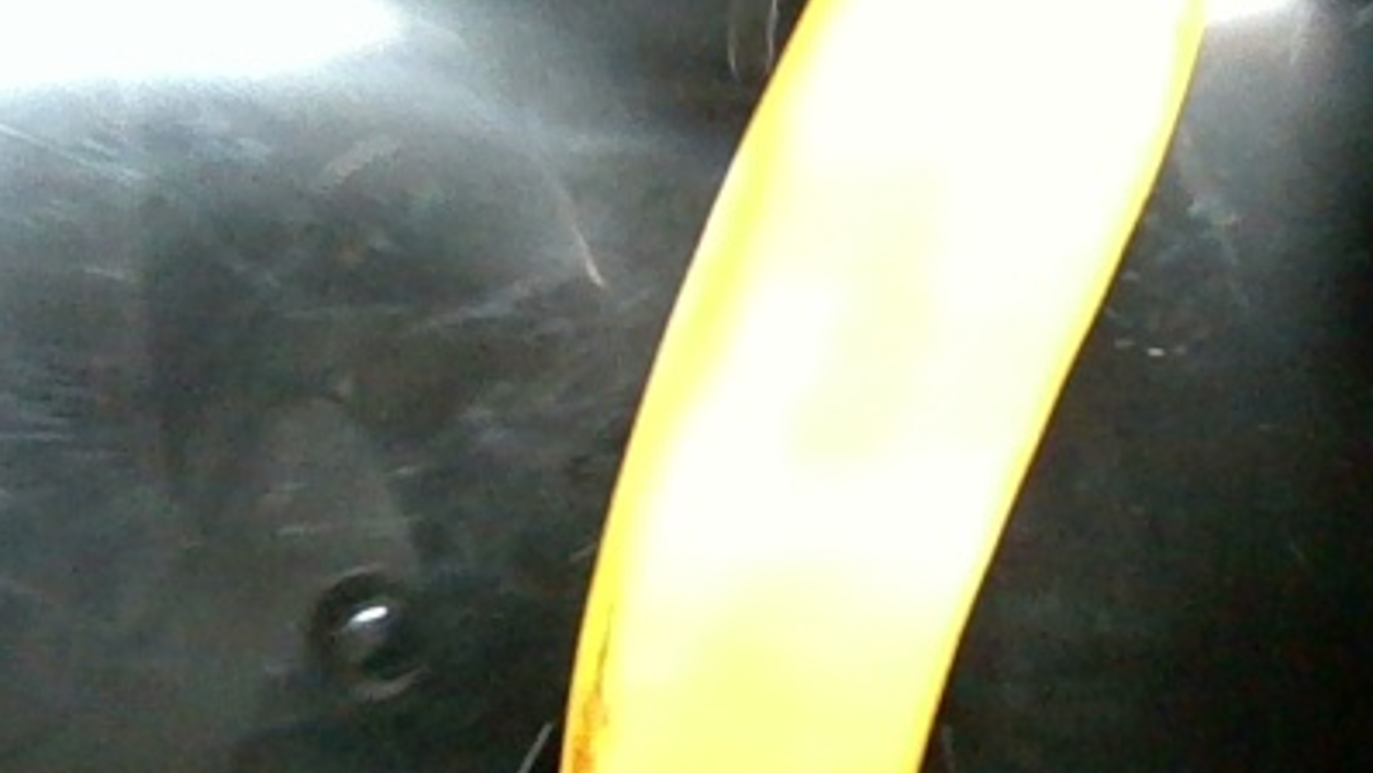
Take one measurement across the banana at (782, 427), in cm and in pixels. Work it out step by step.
Physical size ≈ 3.5 cm
Edge pixels: (645, 386), (1014, 498)
Size in pixels = sqrt((1014 - 645)^2 + (498 - 386)^2) = 386 px
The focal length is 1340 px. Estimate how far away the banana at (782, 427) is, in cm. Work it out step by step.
Distance from the camera = focal length * physical size / size in pixels = 1340 * 3.5 / 386 = 12.2 cm
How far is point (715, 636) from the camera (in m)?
0.120
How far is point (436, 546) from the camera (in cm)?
18.6
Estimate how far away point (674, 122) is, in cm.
17.5
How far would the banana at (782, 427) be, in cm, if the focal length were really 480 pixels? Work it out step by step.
Distance from the camera = focal length * physical size / size in pixels = 480 * 3.5 / 386 = 4.4 cm
